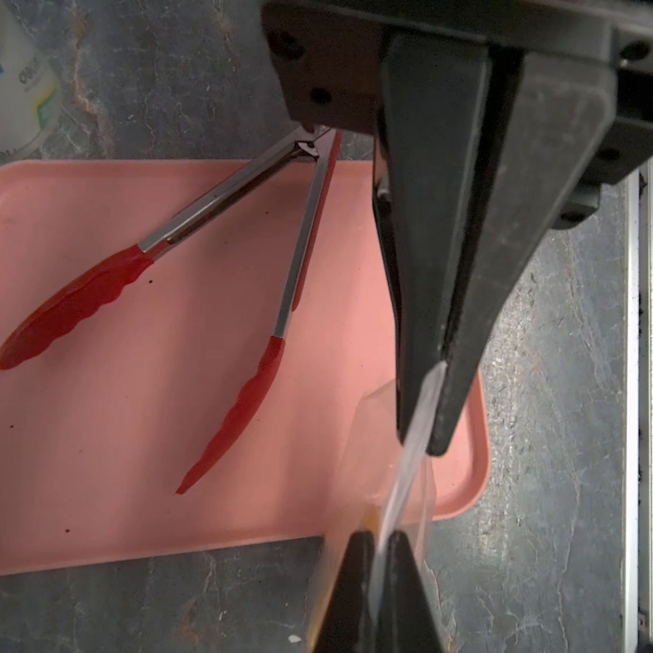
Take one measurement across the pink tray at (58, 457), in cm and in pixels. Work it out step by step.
Real size ≈ 22.3 cm
Edge pixels: (155, 161), (156, 554)
Size in pixels = √((156 − 155)² + (554 − 161)²) = 393 px
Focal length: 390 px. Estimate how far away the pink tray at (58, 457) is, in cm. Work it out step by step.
Depth = focal length × real size ÷ size in pixels = 390 × 22.3 ÷ 393 = 22.1 cm
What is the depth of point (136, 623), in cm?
20.9
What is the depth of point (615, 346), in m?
0.277
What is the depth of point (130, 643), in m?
0.207
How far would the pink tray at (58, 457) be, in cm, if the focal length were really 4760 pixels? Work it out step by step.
Depth = focal length × real size ÷ size in pixels = 4760 × 22.3 ÷ 393 = 270.1 cm
